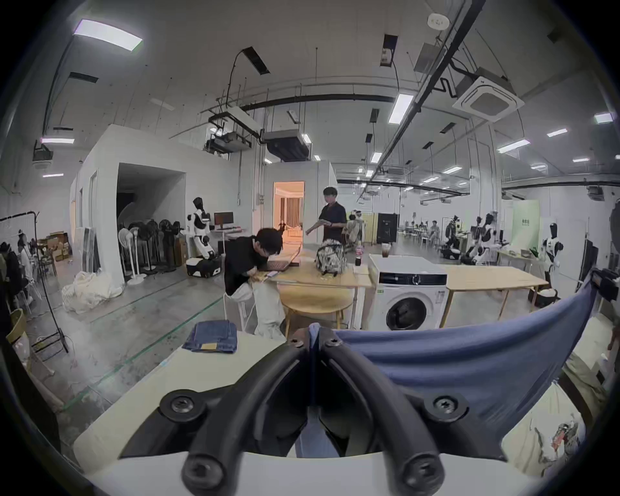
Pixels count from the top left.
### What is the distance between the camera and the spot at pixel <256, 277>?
1.47 metres

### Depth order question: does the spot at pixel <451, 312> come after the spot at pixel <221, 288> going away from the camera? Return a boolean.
false

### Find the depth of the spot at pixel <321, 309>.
1.55 metres

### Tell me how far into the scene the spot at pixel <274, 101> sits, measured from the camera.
3.14 metres

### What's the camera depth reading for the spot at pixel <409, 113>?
3.01 metres

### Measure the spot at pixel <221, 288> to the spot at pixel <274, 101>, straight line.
3.99 metres

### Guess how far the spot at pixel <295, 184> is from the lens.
6.51 metres

